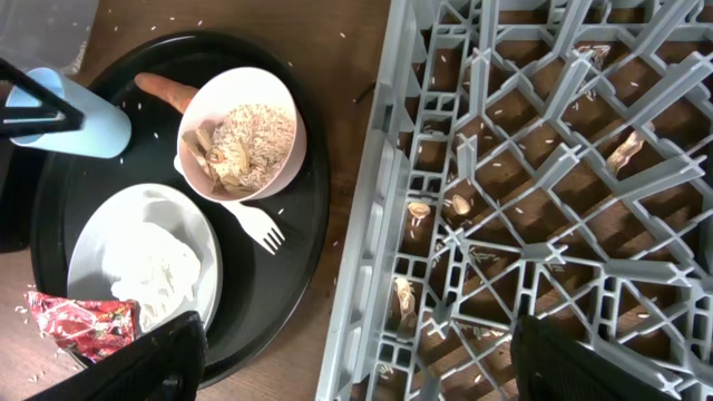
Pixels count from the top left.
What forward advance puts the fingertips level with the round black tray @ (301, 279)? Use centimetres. The round black tray @ (301, 279): 18.8 centimetres.
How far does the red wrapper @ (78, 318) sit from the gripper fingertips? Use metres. It measures 0.381 metres.
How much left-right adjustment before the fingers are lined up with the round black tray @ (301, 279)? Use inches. I'd say 1.8 inches left.
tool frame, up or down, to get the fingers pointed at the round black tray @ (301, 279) Move the gripper down.
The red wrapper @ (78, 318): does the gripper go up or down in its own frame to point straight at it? It's down.
